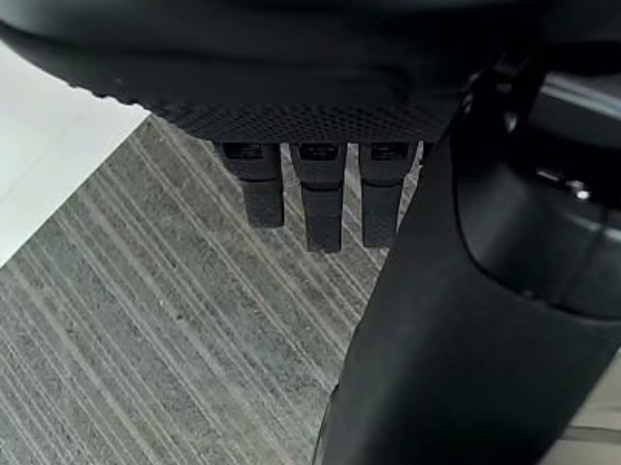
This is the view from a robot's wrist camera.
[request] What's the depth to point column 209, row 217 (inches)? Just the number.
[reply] 23.6
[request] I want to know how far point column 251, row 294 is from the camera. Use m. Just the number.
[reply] 0.582
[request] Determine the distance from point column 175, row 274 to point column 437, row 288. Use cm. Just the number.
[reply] 58.0
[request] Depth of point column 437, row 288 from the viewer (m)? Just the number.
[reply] 0.060
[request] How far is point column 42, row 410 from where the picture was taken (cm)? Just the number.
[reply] 64.6
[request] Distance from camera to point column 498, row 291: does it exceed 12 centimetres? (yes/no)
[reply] No
